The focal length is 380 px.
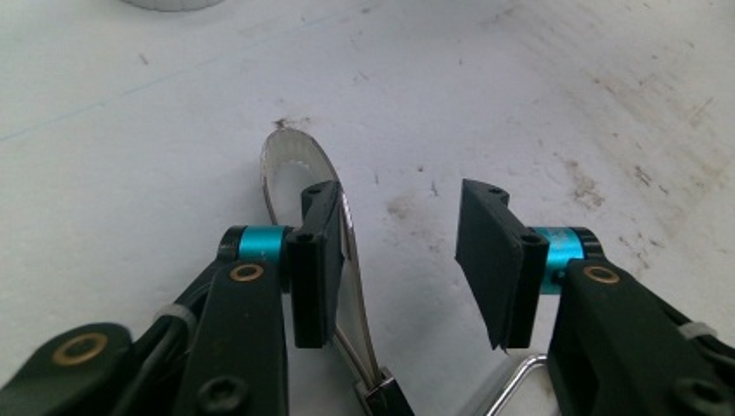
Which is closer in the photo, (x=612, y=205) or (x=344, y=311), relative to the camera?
(x=344, y=311)

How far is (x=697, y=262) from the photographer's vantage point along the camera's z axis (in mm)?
140

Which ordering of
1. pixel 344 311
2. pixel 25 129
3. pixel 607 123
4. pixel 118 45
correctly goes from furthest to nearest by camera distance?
1. pixel 607 123
2. pixel 118 45
3. pixel 25 129
4. pixel 344 311

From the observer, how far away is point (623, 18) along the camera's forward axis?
0.671 feet

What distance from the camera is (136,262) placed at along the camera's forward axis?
0.106 meters

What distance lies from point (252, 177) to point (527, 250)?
89 mm

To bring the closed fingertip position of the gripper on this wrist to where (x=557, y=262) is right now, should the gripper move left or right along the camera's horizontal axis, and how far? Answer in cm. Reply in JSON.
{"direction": "right", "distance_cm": 3.0}

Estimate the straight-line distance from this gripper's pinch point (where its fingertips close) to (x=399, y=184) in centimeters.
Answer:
2.5

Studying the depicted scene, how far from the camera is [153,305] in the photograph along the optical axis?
4.03 inches

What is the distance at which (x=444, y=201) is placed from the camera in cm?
13.3

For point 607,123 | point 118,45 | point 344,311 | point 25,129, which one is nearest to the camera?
point 344,311

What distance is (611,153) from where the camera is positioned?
157 millimetres

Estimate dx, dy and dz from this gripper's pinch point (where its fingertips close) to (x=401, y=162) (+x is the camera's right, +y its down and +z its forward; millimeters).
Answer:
(3, -24, 24)

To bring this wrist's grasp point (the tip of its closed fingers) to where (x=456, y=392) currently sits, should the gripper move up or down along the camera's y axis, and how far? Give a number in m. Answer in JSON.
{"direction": "down", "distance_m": 0.045}

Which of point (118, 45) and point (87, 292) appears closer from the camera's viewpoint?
point (87, 292)

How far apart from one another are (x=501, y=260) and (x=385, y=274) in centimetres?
4.6

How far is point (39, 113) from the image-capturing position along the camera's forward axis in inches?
4.79

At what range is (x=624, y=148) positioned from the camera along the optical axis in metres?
0.160

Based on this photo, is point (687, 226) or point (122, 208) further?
point (687, 226)

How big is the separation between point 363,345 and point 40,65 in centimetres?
14.5

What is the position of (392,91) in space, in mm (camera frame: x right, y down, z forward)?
(10, -47, 152)

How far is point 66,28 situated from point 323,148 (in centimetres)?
10.6

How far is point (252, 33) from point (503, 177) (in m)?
0.116

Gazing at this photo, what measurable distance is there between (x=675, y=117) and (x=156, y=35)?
0.229 m

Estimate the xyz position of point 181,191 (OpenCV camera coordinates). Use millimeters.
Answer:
(-59, -5, 118)

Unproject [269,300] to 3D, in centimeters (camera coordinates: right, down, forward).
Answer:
(-1.6, 1.5, 6.1)

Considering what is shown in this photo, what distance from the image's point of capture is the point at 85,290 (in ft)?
0.332
